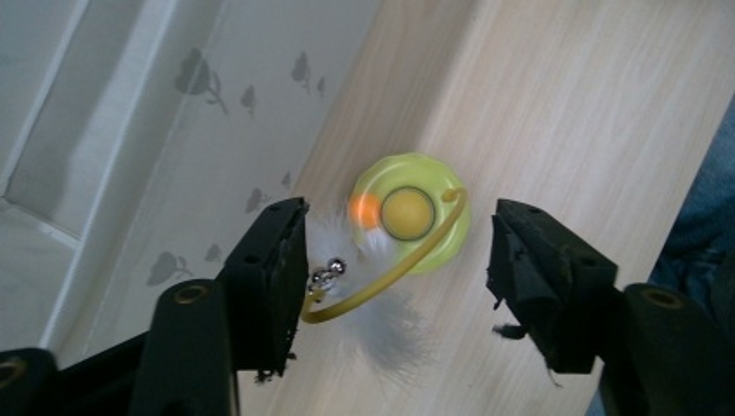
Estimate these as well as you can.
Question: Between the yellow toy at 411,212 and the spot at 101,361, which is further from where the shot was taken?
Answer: the yellow toy at 411,212

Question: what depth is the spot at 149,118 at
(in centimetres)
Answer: about 14.2 centimetres

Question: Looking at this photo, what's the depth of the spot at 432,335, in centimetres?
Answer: about 30.9 centimetres

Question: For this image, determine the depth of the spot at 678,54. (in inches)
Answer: about 11.5 inches

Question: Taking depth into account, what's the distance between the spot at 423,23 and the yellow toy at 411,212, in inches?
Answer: about 6.5 inches

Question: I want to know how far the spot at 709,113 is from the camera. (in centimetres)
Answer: about 28.6 centimetres

